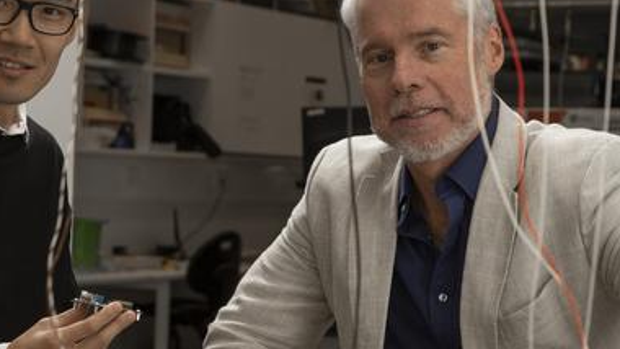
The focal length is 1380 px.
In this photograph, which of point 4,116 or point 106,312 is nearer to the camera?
point 106,312

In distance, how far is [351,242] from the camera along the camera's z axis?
1.84 metres

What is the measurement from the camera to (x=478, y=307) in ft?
5.71

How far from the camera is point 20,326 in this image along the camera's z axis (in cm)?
180

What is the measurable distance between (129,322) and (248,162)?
211 inches

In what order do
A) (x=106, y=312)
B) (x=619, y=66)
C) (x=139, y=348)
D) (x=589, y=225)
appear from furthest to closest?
(x=139, y=348) → (x=619, y=66) → (x=589, y=225) → (x=106, y=312)

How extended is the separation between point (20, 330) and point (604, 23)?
2.57 m

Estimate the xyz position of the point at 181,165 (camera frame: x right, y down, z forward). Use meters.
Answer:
(-0.59, -0.04, 6.38)

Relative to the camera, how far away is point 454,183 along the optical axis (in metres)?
1.82

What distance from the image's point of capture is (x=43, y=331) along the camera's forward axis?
4.76ft

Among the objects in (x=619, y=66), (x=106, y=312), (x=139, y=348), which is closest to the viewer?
(x=106, y=312)

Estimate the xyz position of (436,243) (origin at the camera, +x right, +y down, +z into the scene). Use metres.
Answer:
(0.17, 0.09, 1.84)

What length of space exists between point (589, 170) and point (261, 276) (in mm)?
479

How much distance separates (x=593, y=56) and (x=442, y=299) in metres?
2.93

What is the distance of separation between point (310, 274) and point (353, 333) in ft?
0.52

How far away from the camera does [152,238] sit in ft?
20.5

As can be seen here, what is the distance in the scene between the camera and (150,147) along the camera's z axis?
587 centimetres

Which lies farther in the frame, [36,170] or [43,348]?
[36,170]

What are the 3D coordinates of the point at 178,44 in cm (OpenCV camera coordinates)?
(-58, -57, 610)

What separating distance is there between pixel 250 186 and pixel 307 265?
16.2 feet

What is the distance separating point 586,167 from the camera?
5.76ft

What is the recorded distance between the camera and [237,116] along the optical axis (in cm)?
634

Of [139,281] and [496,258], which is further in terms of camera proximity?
[139,281]
